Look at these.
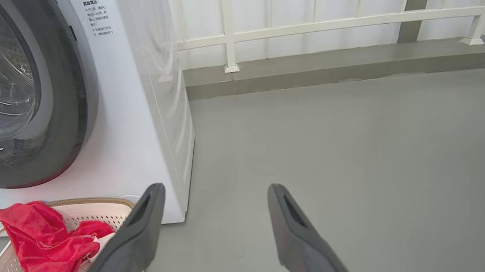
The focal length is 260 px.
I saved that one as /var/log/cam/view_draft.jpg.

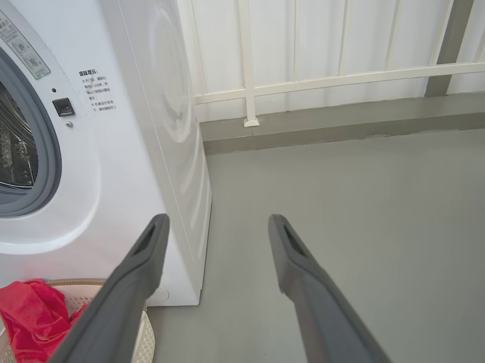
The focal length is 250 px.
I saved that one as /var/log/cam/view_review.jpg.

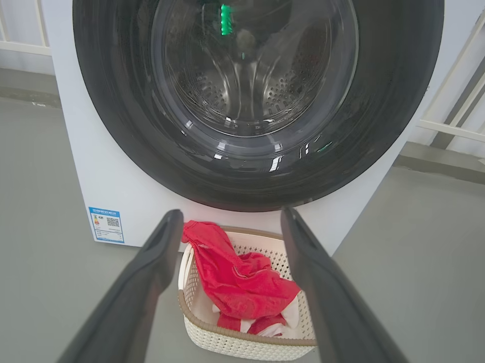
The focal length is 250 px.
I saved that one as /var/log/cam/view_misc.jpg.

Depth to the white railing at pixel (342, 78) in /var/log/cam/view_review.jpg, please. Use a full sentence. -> Seen from the camera, the white railing at pixel (342, 78) in /var/log/cam/view_review.jpg lies at a depth of 105.1cm.
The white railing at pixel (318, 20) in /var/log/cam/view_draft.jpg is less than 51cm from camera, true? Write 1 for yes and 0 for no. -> 0
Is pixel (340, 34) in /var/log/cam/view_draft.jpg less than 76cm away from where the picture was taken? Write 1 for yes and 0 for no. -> 0
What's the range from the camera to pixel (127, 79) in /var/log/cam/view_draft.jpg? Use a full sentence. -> Pixel (127, 79) in /var/log/cam/view_draft.jpg is at a depth of 38.7cm.
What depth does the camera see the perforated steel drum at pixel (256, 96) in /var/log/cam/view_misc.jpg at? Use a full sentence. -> The perforated steel drum at pixel (256, 96) in /var/log/cam/view_misc.jpg appears at a camera distance of 40.8cm.
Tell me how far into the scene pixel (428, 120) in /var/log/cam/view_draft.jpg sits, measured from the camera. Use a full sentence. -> Looking through the camera, pixel (428, 120) in /var/log/cam/view_draft.jpg is about 88.0cm away.
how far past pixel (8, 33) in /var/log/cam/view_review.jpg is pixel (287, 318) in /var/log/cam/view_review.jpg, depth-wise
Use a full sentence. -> Along the optical axis, pixel (287, 318) in /var/log/cam/view_review.jpg is offset behind pixel (8, 33) in /var/log/cam/view_review.jpg by 26.6cm.
